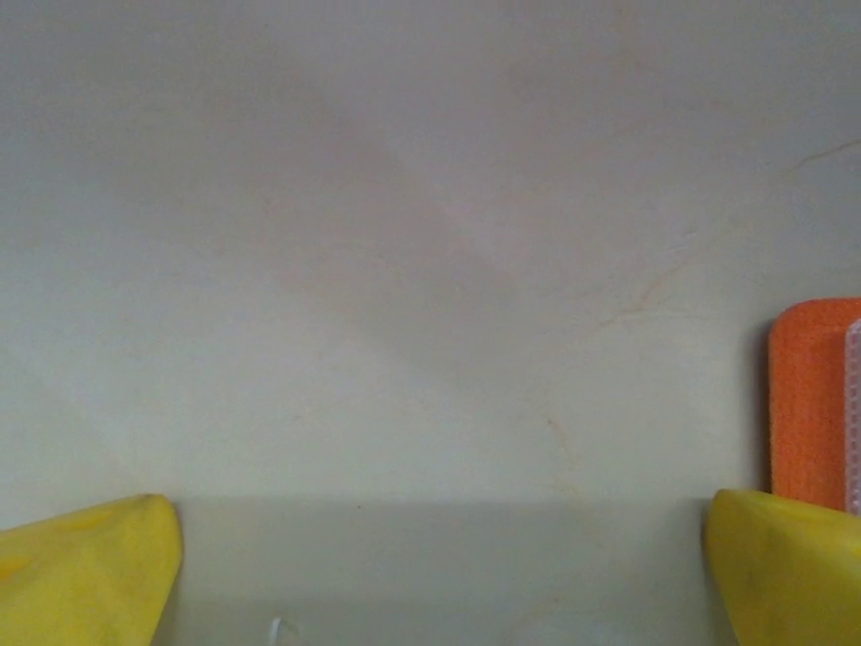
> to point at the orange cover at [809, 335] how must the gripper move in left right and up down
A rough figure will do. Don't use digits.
Sixty-three millimetres to the right; thirty-one millimetres up.
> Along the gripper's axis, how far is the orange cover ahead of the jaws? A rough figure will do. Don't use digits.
Eleven millimetres.
